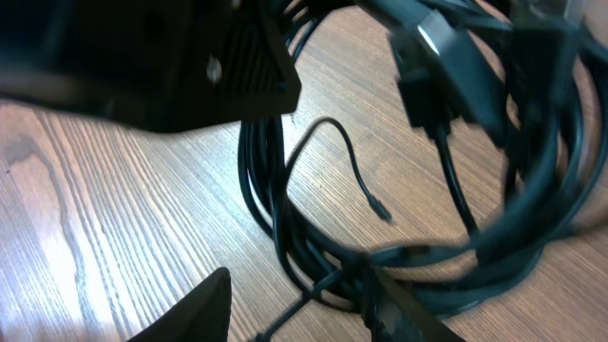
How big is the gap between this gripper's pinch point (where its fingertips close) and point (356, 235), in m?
0.227

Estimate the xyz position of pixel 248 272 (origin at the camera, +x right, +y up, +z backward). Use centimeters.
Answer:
(-5.2, -10.2, -30.8)

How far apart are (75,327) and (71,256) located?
7.5 cm

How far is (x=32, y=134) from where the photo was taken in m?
0.425

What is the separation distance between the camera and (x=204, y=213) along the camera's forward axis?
0.342m

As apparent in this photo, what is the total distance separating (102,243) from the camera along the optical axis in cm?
34.0

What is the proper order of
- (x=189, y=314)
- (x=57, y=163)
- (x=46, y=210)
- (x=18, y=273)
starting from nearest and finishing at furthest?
(x=189, y=314)
(x=18, y=273)
(x=46, y=210)
(x=57, y=163)

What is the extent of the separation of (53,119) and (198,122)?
0.486m

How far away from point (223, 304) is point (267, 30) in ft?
0.284

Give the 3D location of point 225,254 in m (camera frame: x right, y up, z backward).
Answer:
(-0.078, -0.087, -0.319)

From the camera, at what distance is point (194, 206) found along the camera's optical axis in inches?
13.66

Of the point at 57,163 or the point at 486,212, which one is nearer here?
the point at 486,212

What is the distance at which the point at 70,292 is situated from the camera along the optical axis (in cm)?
32.1

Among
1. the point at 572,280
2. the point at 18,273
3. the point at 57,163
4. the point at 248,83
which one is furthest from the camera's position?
the point at 57,163

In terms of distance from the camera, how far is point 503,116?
7.9cm

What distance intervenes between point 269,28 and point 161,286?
0.972 feet

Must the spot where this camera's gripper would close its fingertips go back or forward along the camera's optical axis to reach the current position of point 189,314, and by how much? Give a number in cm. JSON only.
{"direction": "back", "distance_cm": 3.2}

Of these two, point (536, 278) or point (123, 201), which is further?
point (123, 201)

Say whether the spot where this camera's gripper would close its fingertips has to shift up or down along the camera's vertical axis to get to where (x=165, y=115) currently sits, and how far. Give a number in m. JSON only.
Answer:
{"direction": "up", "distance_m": 0.047}

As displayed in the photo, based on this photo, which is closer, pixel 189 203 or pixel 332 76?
pixel 189 203

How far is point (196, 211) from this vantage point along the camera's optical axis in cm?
34.4

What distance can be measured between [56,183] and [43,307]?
147mm

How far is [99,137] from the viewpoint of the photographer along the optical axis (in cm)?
40.9

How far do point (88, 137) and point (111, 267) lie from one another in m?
0.190

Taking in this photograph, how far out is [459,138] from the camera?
0.348 m

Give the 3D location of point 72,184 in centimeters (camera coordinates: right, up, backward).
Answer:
(-28.4, -1.8, -38.0)

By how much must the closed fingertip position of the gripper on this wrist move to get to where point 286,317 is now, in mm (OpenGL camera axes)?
(-13, -102, -191)
